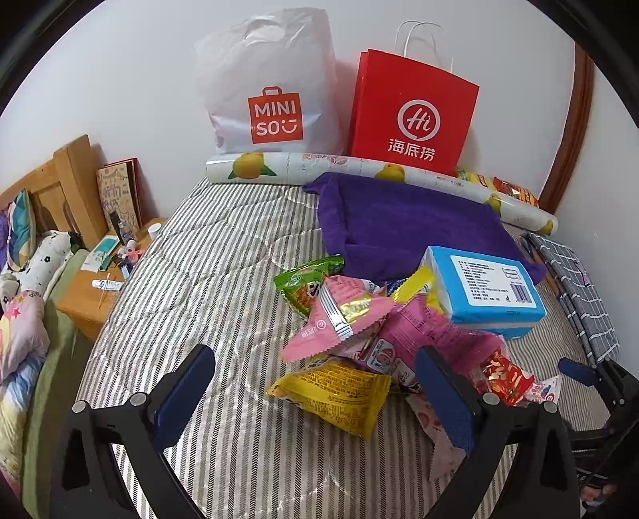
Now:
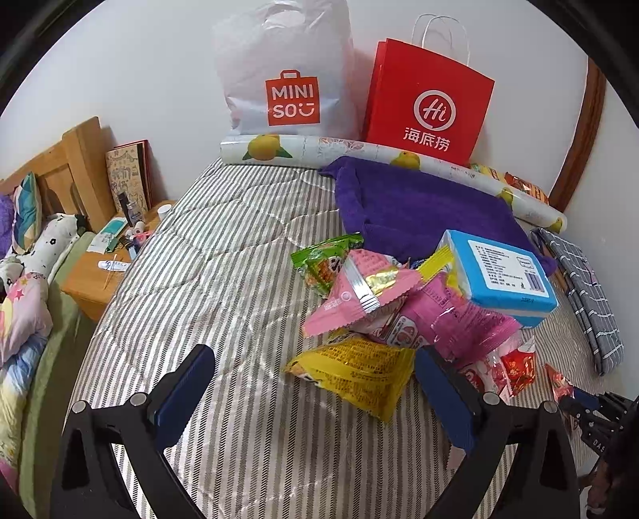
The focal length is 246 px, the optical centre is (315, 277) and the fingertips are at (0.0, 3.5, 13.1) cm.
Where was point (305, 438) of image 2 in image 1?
[289, 456]
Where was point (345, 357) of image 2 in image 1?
[321, 382]
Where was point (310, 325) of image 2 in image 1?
[288, 351]
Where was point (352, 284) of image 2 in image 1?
[327, 312]
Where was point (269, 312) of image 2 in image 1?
[253, 336]
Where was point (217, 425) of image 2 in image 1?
[207, 444]
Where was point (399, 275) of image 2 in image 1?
[372, 303]
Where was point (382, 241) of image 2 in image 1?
[364, 259]
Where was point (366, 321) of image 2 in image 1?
[343, 347]
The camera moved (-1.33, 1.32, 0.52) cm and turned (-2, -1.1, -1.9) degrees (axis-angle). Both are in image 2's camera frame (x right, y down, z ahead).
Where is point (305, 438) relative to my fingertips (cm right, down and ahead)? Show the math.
Match in image 1: (289, 456)
Lens distortion: too large to triangulate
Estimated depth: about 14.5 cm
Right of the camera: about -0.7 cm
Down from the camera: about 11.3 cm
From the fingertips = (right, down, depth) - fingertips = (-0.7, 11.3, 14.5) - (0.0, 3.5, 13.1) = (-0.7, 7.8, 1.4) cm
Between the fingers? no
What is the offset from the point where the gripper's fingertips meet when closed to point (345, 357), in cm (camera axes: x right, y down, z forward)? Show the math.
Match in image 1: (321, 382)
Lens distortion: small
With the camera's turn undone = (321, 382) rotated by (2, 1.1, 1.9) degrees = (322, 372)
Shift in x = 322 - 345 = -23 px
Pixels from centre = 322 - 315 = 7 px
Depth = (focal length * move right - pixels from centre * move ahead) / shift = (246 * (-1.33) - 7 * 0.52) / (-23) = (-327.18 - 3.64) / (-23) = -330.82 / (-23) = 14.4 cm
Right of the camera: about 1.8 cm
Down from the camera: about 4.9 cm
From the fingertips = (right, down, depth) - fingertips = (1.8, 4.9, 14.4) - (0.0, 3.5, 13.1) = (1.8, 1.4, 1.3) cm
Between the fingers? maybe
